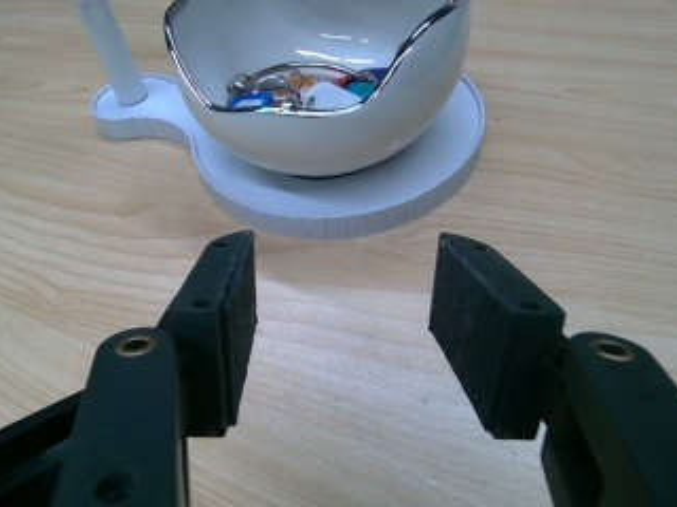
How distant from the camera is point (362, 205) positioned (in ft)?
0.724

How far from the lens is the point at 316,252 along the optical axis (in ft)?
0.732

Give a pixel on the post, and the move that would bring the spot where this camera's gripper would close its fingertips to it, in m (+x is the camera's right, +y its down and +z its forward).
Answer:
[108, 49], offset (-0.143, -0.132, 0.160)

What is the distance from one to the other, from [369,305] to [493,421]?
122mm

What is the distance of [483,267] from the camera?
0.090 metres

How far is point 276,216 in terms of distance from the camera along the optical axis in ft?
0.733

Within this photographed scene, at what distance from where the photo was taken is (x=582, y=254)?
0.210 m

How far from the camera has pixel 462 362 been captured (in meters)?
0.093

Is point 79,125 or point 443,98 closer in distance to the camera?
point 443,98

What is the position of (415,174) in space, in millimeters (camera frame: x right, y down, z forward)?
(38, -39, 231)

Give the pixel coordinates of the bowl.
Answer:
[326, 81]

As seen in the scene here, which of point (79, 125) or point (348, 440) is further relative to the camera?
point (79, 125)

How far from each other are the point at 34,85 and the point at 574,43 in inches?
16.15

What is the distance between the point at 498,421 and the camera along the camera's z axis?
0.081 m

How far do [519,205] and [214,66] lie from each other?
17.0cm

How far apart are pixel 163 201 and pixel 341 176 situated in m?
0.103

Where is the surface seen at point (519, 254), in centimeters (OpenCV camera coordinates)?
(8.1, 0.0, 21.3)

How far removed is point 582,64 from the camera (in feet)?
0.991

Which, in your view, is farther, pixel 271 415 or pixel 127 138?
pixel 127 138
